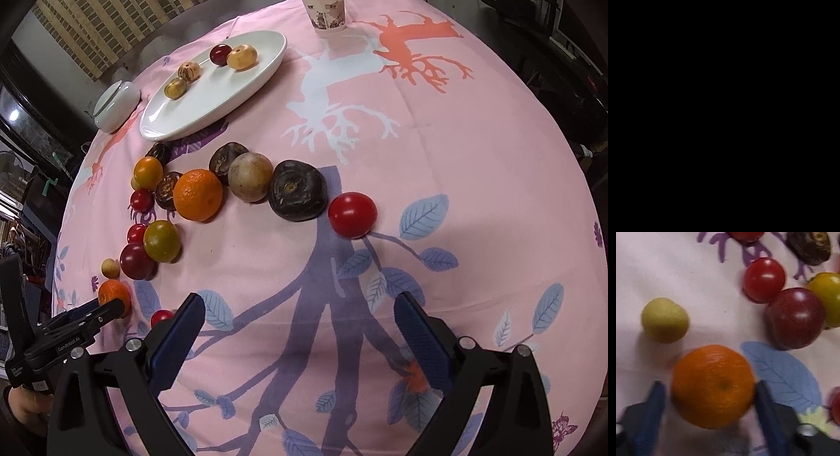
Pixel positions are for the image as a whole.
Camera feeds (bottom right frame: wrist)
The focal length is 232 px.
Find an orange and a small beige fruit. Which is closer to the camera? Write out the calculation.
Orange: pixel (713, 386), depth ≈ 10.4 cm
Small beige fruit: pixel (664, 320), depth ≈ 12.7 cm
Compare the depths: 10.4 < 12.7
Closer: orange
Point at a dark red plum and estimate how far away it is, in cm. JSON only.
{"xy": [795, 319], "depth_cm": 12.8}
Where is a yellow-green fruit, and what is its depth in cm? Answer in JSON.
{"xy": [834, 299], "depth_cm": 14.3}
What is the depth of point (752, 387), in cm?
11.3
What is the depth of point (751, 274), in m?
0.15
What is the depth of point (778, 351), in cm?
15.5
